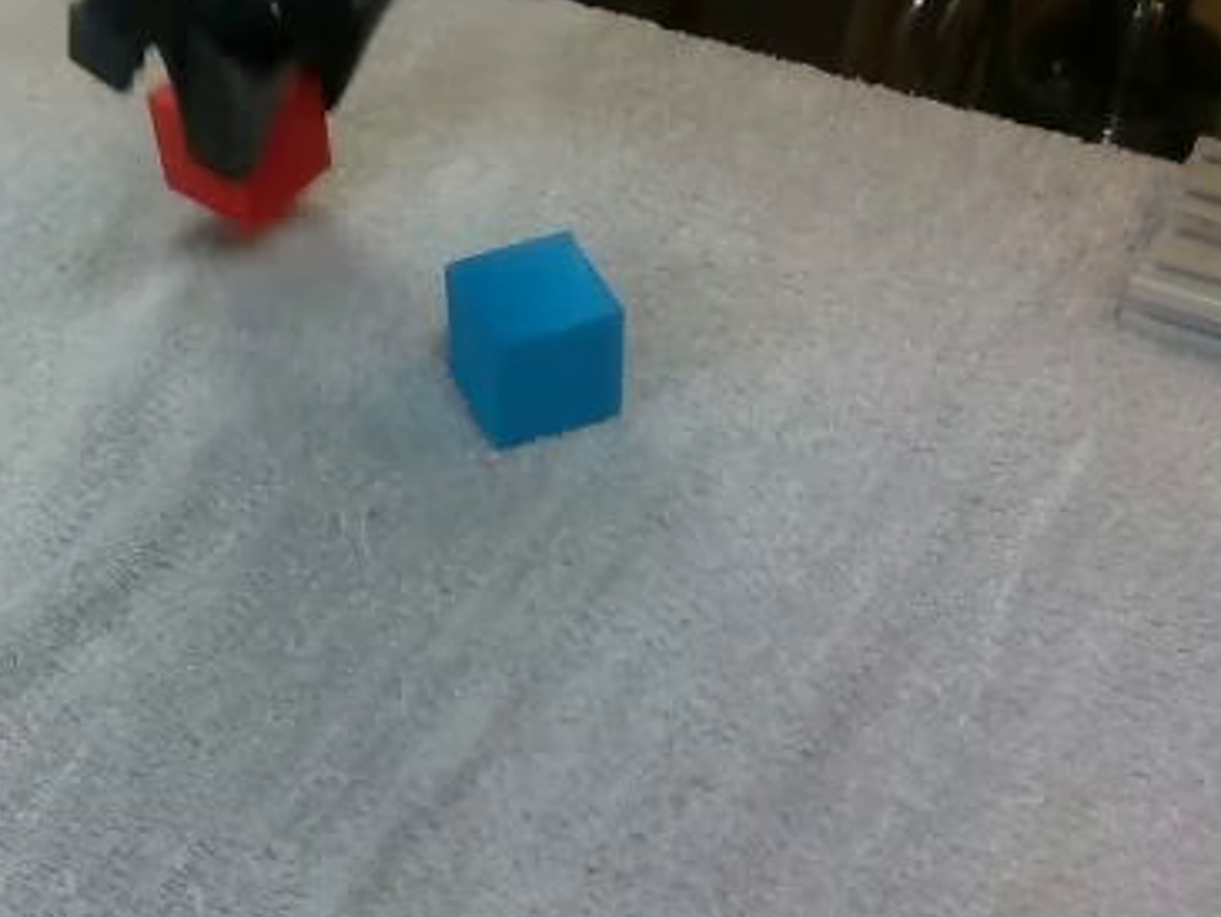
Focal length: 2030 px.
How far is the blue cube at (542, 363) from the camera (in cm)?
58.4
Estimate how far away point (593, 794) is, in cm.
50.4
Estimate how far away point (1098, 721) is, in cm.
51.1
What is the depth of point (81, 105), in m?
0.722
